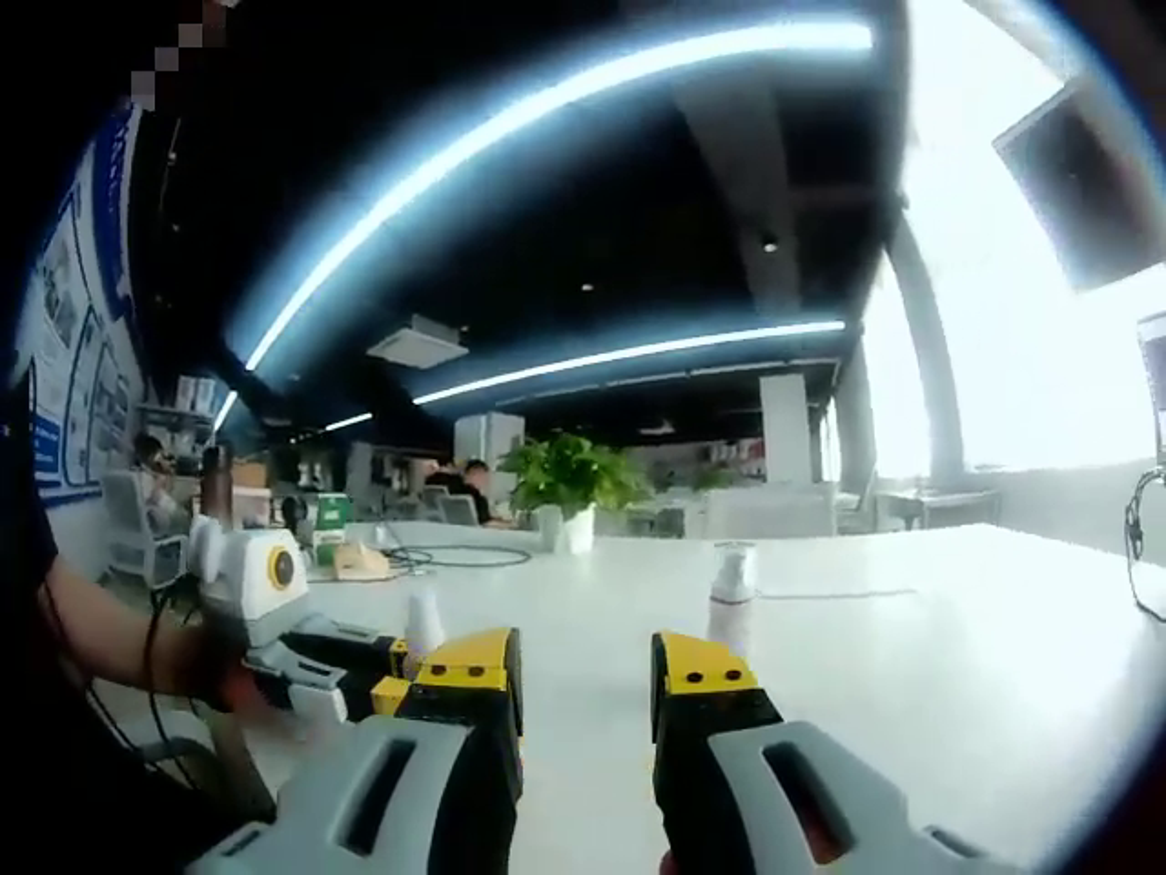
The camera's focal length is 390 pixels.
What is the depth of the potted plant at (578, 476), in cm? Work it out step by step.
True span ≈ 26.7 cm
Edge pixels: (534, 513), (613, 449)
Span in pixels = √((613 − 534)² + (513 − 449)²) = 102 px
Depth = focal length × true span / span in pixels = 390 × 26.7 / 102 = 102.1 cm
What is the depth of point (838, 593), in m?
0.470
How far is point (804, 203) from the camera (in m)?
2.091
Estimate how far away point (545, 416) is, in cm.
605.3
